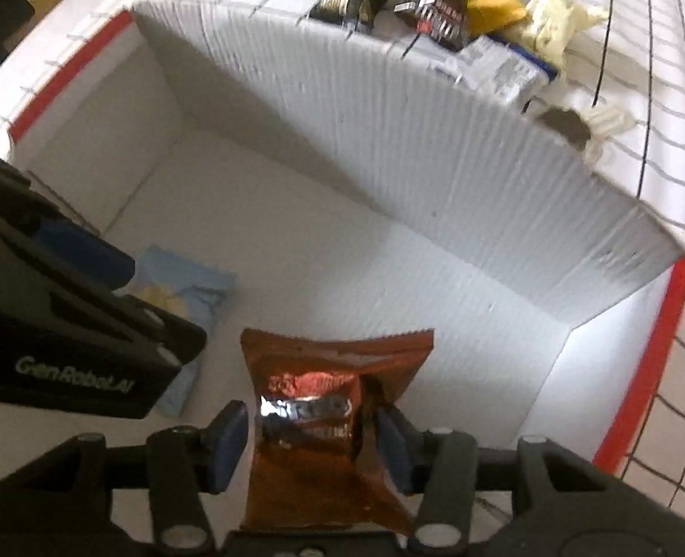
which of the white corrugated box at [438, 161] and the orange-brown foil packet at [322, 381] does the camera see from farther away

The white corrugated box.

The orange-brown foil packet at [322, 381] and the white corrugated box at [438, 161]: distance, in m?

0.100 m.

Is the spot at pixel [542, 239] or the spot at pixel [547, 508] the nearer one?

The spot at pixel [547, 508].

